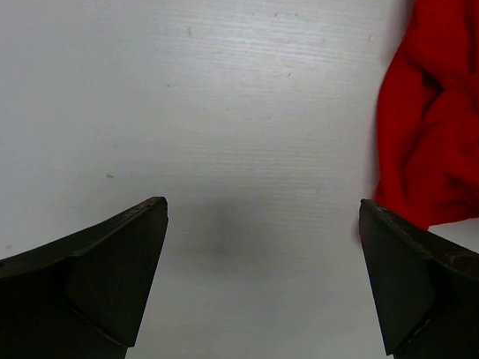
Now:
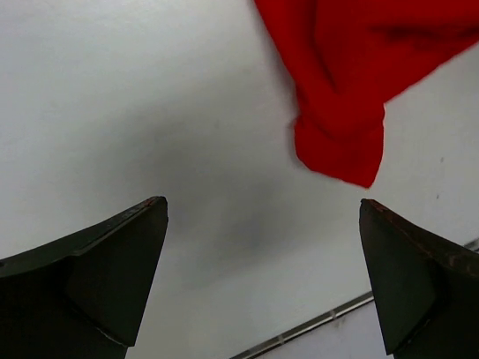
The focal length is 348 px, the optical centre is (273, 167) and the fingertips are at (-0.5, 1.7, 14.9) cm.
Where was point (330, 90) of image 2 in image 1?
[403, 199]
